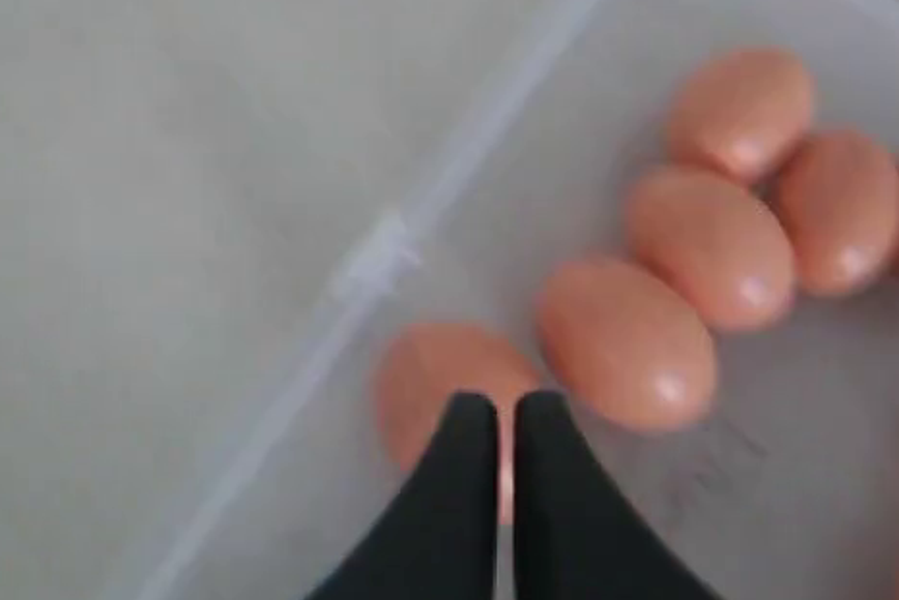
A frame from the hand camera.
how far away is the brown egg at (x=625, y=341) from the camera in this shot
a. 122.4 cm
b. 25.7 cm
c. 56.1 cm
b
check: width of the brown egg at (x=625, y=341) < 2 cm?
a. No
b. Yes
a
